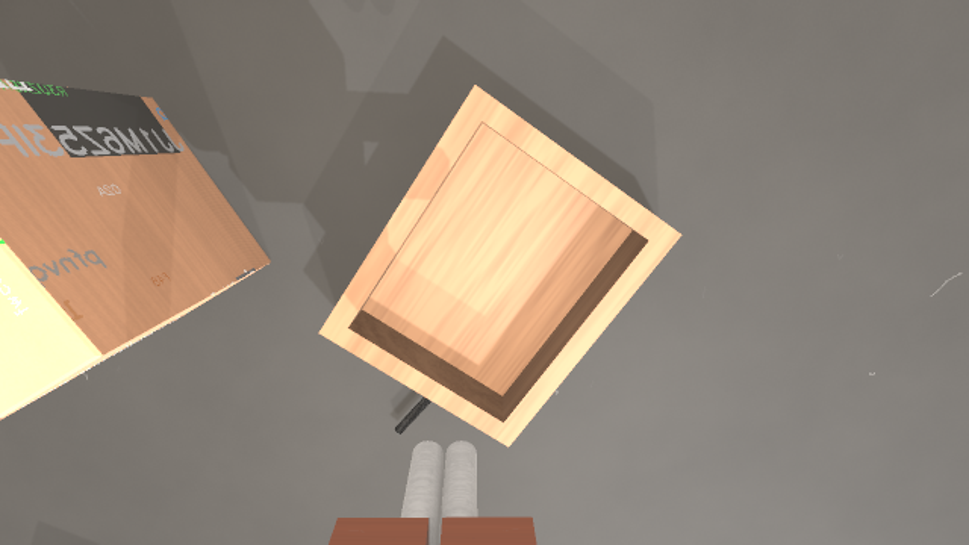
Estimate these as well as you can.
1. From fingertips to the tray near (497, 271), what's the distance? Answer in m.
approx. 0.080 m
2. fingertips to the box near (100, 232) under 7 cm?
no
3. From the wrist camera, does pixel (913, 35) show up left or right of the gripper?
right
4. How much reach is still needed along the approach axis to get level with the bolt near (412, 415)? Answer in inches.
approx. 2.6 in
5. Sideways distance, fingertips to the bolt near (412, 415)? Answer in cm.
1.8 cm left
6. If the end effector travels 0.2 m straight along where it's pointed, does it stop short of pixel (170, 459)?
no
